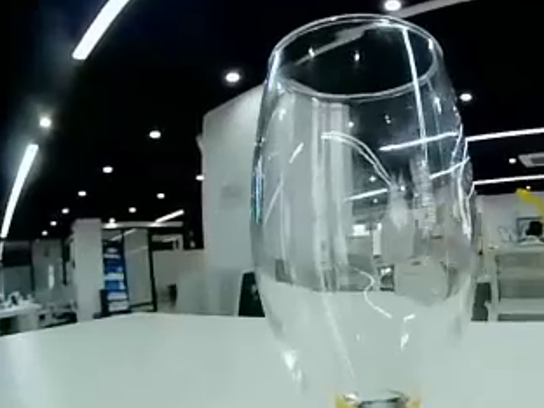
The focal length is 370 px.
What's the z-distance of the spot at pixel (213, 272) from the camera, in inches? -> Approx. 102.8 inches.
What's the z-distance of the spot at pixel (534, 358) from the camera, in inches? -> Approx. 14.7 inches.
What's the z-distance of the spot at pixel (170, 6) from the camera, in inches? -> Approx. 95.2 inches.
What's the z-distance of the spot at pixel (67, 351) from the camera, in inches? -> Approx. 32.0 inches.
What's the z-distance of the spot at pixel (401, 91) from the camera, in inches? -> Approx. 2.9 inches.
What's the z-distance of the spot at pixel (189, 349) from the camera, in inches? -> Approx. 28.9 inches.
Camera distance of the spot at pixel (264, 326), in inches? -> Approx. 36.7 inches.
